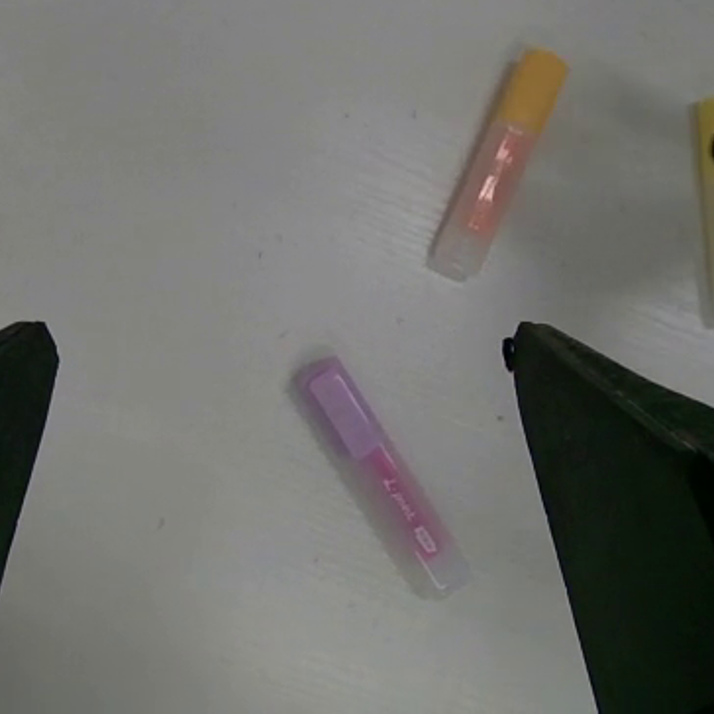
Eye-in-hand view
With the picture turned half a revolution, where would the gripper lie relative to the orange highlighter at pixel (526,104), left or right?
Right

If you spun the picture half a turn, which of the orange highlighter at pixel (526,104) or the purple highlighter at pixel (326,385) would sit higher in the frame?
The purple highlighter

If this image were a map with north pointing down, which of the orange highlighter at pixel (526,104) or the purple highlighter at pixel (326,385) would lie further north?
The purple highlighter

